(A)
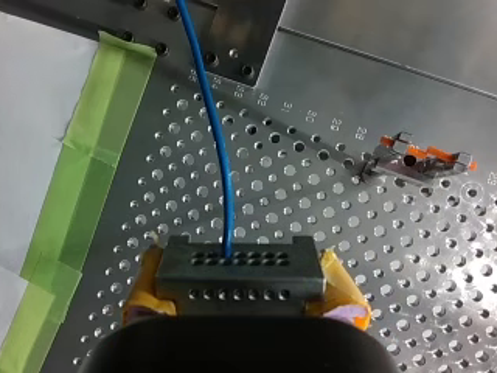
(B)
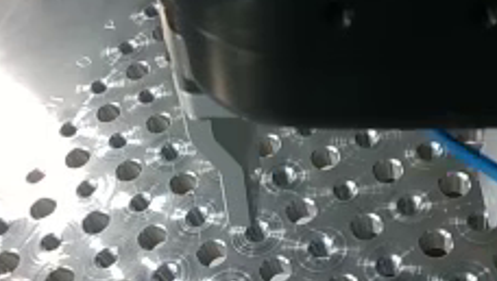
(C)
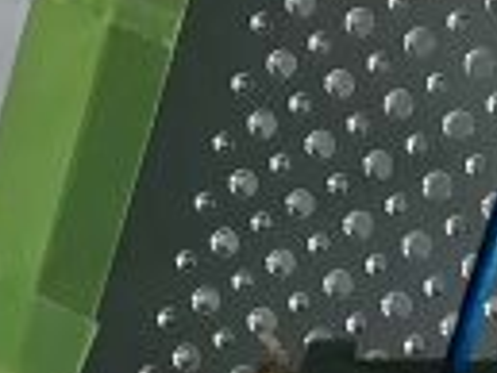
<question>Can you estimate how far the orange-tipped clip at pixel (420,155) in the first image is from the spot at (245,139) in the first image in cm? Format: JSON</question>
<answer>{"value_cm": 18.8}</answer>
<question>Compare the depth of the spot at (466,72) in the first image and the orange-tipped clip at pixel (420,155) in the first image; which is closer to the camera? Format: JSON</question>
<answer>{"value": "orange-tipped clip at pixel (420,155) in the first image"}</answer>
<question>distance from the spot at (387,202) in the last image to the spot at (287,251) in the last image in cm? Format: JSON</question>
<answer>{"value_cm": 3.6}</answer>
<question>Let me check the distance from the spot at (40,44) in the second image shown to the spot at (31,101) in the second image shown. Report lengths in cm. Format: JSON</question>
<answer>{"value_cm": 3.0}</answer>
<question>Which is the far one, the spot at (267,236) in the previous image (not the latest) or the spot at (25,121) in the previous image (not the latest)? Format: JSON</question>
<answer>{"value": "spot at (25,121) in the previous image (not the latest)"}</answer>
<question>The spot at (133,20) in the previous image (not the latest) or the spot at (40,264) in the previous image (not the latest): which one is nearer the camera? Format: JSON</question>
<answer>{"value": "spot at (40,264) in the previous image (not the latest)"}</answer>
